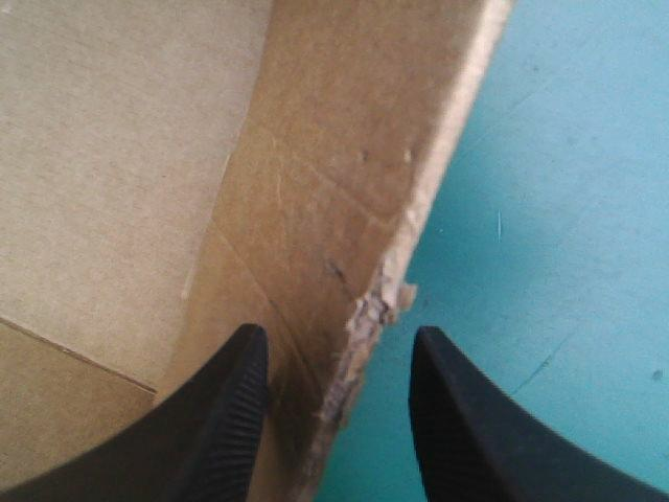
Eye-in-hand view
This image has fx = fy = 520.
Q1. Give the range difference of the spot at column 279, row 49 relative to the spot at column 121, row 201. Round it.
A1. about -3 centimetres

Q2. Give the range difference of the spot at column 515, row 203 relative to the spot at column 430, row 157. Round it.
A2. about 10 centimetres

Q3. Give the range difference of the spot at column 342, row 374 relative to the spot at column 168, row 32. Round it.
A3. about -10 centimetres

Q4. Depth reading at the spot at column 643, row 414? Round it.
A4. about 19 centimetres

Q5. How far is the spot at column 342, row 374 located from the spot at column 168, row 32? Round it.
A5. about 16 centimetres

